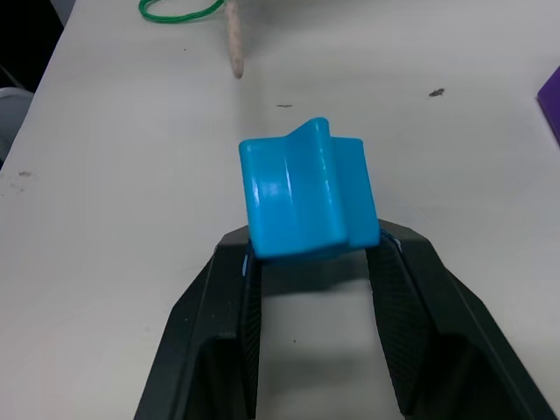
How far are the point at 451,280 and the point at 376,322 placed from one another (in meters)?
0.028

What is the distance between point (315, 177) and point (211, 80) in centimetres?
8.6

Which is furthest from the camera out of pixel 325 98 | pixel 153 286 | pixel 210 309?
pixel 325 98

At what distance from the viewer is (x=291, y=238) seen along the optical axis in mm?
76

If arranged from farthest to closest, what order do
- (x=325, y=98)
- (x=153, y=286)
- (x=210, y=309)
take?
(x=325, y=98)
(x=153, y=286)
(x=210, y=309)

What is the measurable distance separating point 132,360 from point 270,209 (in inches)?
2.06

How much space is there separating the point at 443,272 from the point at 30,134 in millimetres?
144

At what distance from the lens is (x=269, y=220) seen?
7.8 cm

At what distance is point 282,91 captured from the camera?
13.4 centimetres

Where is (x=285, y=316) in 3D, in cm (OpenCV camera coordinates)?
(0.2, 2.9, 9.1)

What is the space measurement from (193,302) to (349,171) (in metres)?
0.047

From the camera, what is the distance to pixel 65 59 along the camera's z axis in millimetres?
148

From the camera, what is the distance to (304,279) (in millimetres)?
95

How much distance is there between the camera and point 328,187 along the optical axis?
0.239ft

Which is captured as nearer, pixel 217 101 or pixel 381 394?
pixel 381 394

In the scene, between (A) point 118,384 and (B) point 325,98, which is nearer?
(A) point 118,384

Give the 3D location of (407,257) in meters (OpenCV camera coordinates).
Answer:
(0.026, 0.011, 0.071)

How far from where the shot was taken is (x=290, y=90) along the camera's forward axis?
0.134 meters

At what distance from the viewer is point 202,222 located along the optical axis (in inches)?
4.12

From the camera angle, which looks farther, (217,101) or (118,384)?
(217,101)

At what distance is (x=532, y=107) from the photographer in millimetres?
132

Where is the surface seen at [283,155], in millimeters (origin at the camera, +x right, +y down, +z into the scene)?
(1, -12, 82)

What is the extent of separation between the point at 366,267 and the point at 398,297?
0.087 feet
